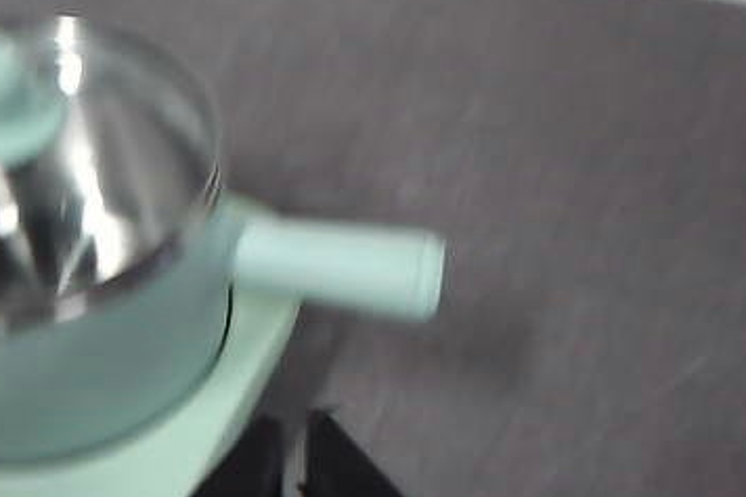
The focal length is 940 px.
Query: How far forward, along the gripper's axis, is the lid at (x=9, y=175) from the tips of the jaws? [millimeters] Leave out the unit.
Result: 226
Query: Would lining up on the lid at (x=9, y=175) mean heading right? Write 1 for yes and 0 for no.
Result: 0
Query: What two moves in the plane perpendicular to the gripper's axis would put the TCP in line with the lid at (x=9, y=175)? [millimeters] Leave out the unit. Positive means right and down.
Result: [-103, 38]
